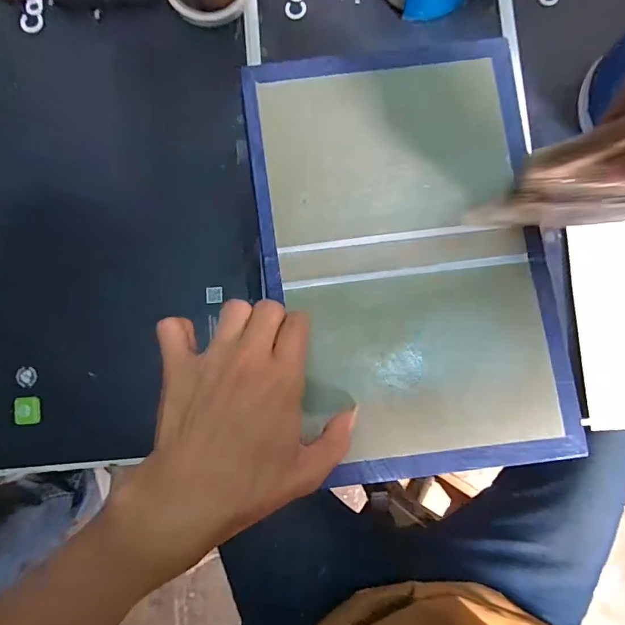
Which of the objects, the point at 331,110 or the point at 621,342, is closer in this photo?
the point at 331,110

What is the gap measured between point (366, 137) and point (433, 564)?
0.49m

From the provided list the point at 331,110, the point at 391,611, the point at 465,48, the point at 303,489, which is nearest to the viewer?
the point at 303,489

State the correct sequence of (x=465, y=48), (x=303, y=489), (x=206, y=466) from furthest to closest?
(x=465, y=48) > (x=303, y=489) > (x=206, y=466)

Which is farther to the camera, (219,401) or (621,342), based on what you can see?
(621,342)

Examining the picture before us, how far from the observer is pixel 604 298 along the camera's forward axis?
1.771 feet

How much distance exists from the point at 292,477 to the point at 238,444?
0.139ft

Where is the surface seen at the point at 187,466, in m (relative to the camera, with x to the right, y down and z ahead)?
(-0.062, 0.077, 0.209)

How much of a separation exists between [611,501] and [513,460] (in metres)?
0.29

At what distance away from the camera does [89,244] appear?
0.48m

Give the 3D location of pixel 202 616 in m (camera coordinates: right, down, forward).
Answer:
(-0.308, 0.849, 1.158)

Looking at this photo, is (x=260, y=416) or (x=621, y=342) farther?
(x=621, y=342)

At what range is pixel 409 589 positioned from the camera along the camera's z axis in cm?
40.8

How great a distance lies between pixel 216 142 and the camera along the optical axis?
0.51 metres

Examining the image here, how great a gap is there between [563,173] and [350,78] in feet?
0.54

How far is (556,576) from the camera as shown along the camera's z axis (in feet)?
1.51

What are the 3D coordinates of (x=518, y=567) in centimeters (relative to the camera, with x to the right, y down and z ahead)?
(23.7, 29.6, 47.8)

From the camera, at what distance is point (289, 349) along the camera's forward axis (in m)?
0.25

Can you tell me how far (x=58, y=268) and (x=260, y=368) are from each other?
13.71 inches

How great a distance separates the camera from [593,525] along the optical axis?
472 mm

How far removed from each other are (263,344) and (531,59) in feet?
1.56

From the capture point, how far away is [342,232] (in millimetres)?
326

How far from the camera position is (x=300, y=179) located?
1.057ft
